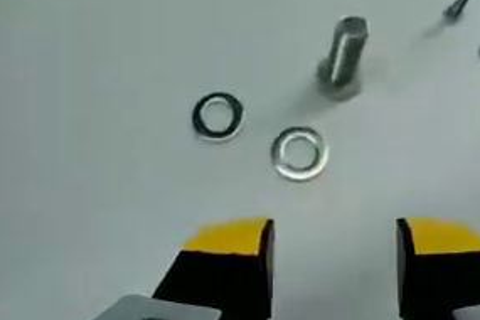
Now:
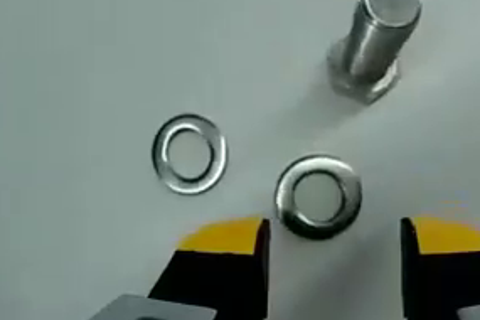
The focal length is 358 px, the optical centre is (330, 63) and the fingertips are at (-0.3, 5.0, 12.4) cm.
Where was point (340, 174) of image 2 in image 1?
[316, 141]
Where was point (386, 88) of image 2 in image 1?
[353, 92]
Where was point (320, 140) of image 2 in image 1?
[306, 119]
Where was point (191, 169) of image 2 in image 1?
[219, 125]
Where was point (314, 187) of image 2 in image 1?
[298, 147]
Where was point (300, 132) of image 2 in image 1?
[294, 112]
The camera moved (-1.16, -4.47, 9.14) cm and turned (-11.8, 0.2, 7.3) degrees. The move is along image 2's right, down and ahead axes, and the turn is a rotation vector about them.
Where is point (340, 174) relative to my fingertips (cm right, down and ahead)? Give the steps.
Same point in image 1: (316, 141)
Lens distortion: small
Corrected for the turn = (316, 141) rotated by (11.8, -0.2, -7.3) degrees = (320, 67)
Disparity in y = 67 - 174 = -107 px
Pixels from centre = 67 - 63 = 4 px
Depth = (focal length * move down - pixels from centre * move ahead) / disparity = (358 * (-4.47) - 4 * 9.14) / (-107) = (-1600.26 - 36.56) / (-107) = -1636.82 / (-107) = 15.3 cm
Right of the camera: about 0.4 cm
Down from the camera: about 4.9 cm
From the fingertips = (right, down, depth) - fingertips = (0.4, 4.9, 15.3) - (-0.3, 5.0, 12.4) = (0.7, -0.1, 2.9) cm
Would closing now pinch that exact spot? no
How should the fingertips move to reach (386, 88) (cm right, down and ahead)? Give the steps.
Same point in image 1: (353, 92)
Lens distortion: small
Corrected for the turn = (353, 92) rotated by (11.8, -0.2, -7.3) degrees = (351, 15)
Disparity in y = 15 - 88 = -73 px
Pixels from centre = 15 - 63 = -48 px
Depth = (focal length * move down - pixels from centre * move ahead) / disparity = (358 * (-4.47) - (-48) * 9.14) / (-73) = (-1600.26 - (-438.72)) / (-73) = -1161.54 / (-73) = 15.9 cm
Right of the camera = (x - centre x) * depth / focal length = (386 - 330) * 15.9 / 358 = 2.5 cm
Down from the camera = (y - centre y) * depth / focal length = (88 - 63) * 15.9 / 358 = 1.1 cm
From the fingertips = (right, down, depth) - fingertips = (2.5, 1.1, 15.9) - (-0.3, 5.0, 12.4) = (2.8, -3.9, 3.5) cm
Would closing now pinch that exact spot? no
